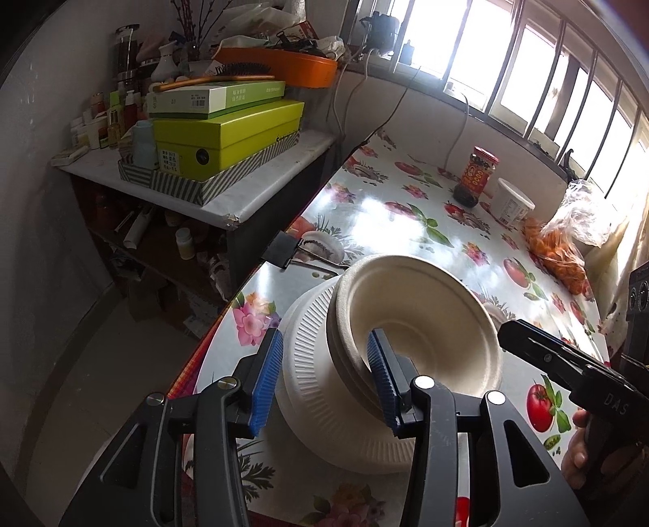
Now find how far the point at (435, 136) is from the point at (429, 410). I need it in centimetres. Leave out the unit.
70.5

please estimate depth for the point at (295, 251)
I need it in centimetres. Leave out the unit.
27.3

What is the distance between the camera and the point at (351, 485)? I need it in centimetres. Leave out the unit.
13.0

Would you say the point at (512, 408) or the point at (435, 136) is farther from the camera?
point at (435, 136)

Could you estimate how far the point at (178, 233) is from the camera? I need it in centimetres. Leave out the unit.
52.8

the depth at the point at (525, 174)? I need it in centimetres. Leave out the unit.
50.8

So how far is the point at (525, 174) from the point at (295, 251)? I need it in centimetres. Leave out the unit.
71.9

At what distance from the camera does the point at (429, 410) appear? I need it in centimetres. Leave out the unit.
6.3

